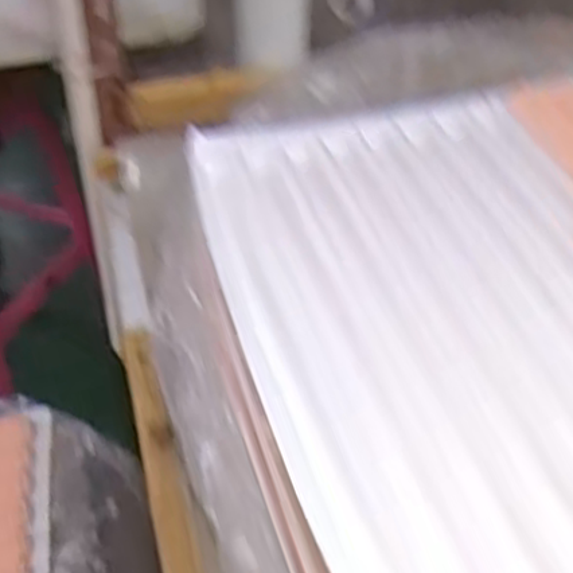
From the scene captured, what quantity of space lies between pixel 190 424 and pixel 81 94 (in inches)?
14.08

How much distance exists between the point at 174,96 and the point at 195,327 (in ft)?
0.99

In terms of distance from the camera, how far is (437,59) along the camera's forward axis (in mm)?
697

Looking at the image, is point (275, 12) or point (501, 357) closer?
point (501, 357)

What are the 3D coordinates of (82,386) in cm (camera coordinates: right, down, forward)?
(-37.5, 18.4, 167.0)

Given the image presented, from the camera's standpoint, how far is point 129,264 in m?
0.83

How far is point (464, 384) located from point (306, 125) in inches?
10.61

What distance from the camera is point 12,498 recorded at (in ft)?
2.44

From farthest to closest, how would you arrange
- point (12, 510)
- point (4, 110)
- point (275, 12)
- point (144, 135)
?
1. point (4, 110)
2. point (275, 12)
3. point (144, 135)
4. point (12, 510)

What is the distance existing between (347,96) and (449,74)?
9.0 centimetres

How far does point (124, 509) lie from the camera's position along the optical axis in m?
0.76

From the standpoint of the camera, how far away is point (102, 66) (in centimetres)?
80.4

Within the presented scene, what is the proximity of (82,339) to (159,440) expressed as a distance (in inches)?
43.02

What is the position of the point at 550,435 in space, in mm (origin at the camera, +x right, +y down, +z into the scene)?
(231, 130, 785)

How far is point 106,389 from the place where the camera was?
66.15 inches

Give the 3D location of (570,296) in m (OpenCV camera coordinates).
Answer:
(0.242, 0.009, 0.757)

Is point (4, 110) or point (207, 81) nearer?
point (207, 81)

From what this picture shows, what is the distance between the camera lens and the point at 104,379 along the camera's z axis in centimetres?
166.8

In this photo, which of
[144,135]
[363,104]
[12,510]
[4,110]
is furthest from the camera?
[4,110]

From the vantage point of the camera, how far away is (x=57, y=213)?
5.652 feet

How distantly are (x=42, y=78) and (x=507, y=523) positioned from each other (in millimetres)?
836

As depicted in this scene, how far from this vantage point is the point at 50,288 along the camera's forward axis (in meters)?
1.57

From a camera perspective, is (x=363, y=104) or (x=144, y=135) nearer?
(x=363, y=104)
